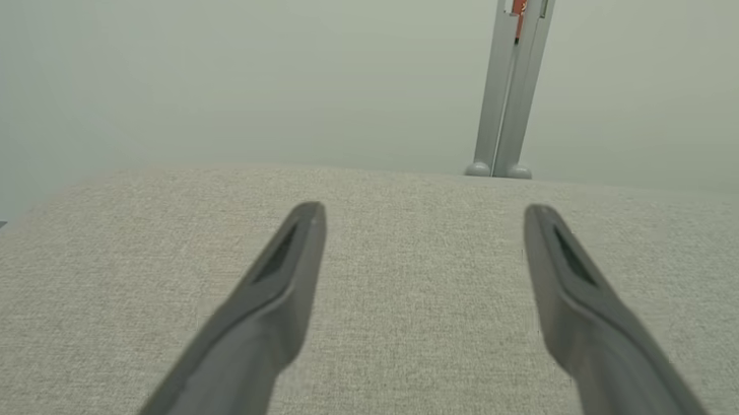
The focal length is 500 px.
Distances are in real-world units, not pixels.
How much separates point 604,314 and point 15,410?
0.275m

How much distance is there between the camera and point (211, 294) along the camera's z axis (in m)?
0.306

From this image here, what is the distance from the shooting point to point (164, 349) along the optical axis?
27.1 centimetres

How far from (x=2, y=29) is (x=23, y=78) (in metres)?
0.070

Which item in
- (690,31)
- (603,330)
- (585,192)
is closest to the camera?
(603,330)

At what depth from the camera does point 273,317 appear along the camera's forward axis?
0.261ft

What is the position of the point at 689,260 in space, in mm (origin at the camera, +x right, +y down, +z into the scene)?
(234, 39, 345)

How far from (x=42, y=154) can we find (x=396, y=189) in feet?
2.164

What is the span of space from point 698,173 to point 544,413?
2.303ft

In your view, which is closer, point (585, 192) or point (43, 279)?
point (43, 279)

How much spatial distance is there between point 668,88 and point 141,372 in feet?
2.461

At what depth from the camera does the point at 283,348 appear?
0.273 feet

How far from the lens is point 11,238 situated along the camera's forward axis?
37.9 cm

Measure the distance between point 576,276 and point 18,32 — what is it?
0.858 m

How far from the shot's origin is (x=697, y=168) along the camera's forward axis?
75.3cm

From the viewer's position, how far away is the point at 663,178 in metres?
0.761

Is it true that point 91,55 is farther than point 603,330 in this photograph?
Yes

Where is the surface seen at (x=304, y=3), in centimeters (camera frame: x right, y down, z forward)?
(-8.8, -27.7, 66.9)

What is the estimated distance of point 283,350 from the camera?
83 millimetres

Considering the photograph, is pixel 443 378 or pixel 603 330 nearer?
pixel 603 330

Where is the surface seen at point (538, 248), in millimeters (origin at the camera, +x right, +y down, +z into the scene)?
(33, 8, 94)

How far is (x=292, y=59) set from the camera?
70.9cm

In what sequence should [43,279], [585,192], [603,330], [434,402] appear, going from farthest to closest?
[585,192] > [43,279] > [434,402] > [603,330]
